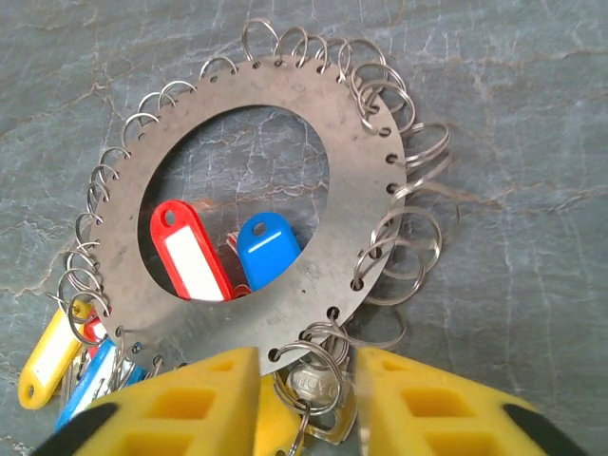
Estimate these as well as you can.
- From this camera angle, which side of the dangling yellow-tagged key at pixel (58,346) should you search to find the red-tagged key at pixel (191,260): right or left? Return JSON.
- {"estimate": "right"}
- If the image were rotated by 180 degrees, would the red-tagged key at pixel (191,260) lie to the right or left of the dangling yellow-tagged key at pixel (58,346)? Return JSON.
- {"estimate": "left"}
